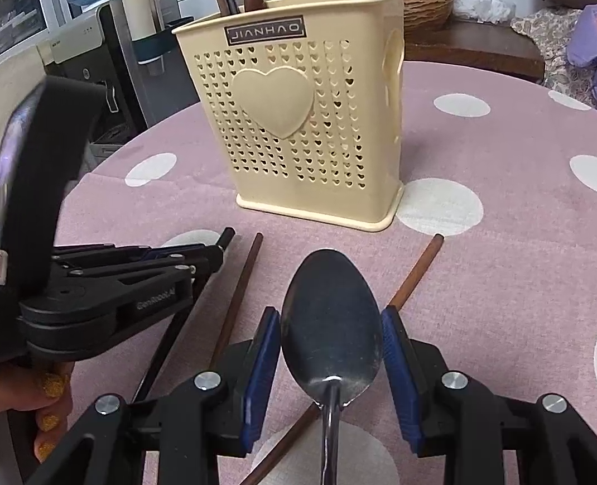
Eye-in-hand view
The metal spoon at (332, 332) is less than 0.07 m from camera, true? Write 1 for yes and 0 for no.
0
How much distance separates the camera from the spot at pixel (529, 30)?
0.606 m
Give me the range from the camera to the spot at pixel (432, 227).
0.229 m
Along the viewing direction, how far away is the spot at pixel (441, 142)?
0.307 m
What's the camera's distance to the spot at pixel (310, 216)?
0.256 m
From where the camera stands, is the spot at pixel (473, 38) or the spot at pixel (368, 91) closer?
The spot at pixel (368, 91)
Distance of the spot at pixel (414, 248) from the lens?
0.220 m
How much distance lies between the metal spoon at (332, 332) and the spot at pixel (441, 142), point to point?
0.269 m
